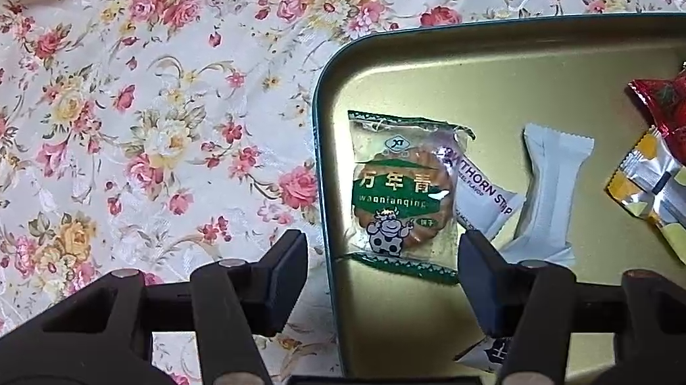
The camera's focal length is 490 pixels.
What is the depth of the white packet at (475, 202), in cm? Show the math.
Physical size ≈ 2.7 cm
Endpoints: (461, 223), (490, 181)
Apparent size = √((490 − 461)² + (223 − 181)²) = 51 px
Depth = focal length × physical size / apparent size = 490 × 2.7 / 51 = 25.9 cm
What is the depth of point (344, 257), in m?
0.248
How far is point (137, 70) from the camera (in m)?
0.282
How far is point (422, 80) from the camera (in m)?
0.282
